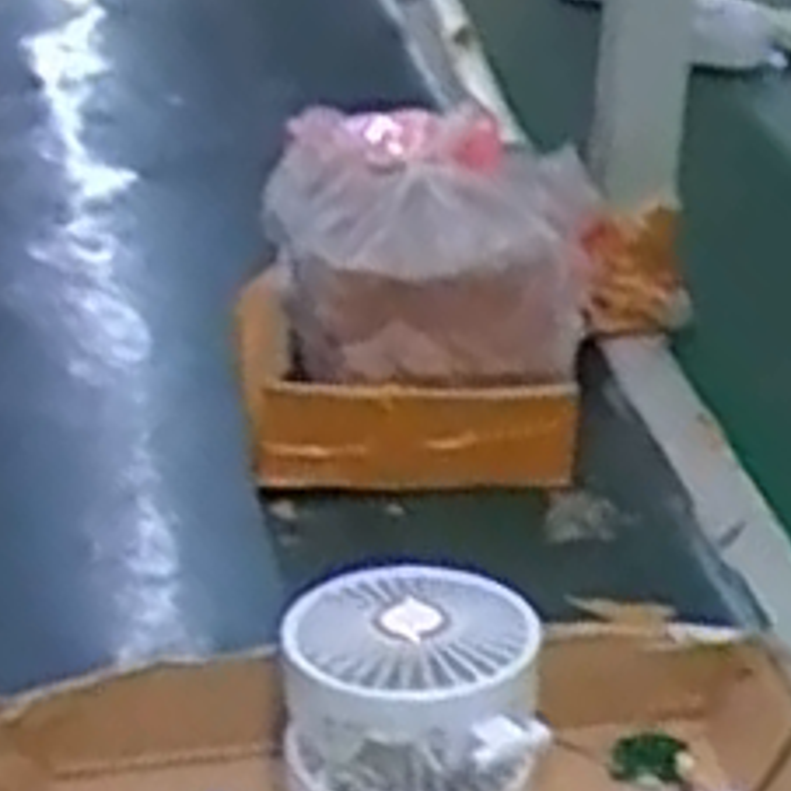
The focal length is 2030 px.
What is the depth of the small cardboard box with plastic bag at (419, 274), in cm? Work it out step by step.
Endpoints: (412, 108), (412, 492)
Actual size ≈ 19.4 cm
Apparent size = 492 − 108 = 384 px
Depth = focal length × actual size ÷ apparent size = 2030 × 19.4 ÷ 384 = 102.6 cm
